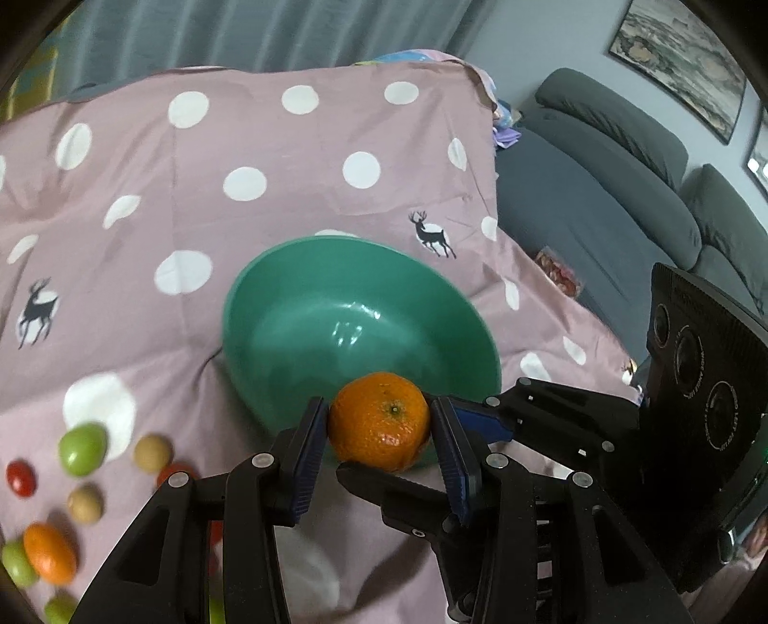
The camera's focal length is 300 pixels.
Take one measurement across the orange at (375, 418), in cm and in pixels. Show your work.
Physical span ≈ 4.0 cm
Opposite edges: (330, 408), (429, 431)
Span in pixels = sqrt((429 - 330)^2 + (431 - 408)^2) = 102 px
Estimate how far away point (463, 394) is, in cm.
23.8
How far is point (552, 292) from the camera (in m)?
0.535
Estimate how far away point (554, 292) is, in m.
0.531
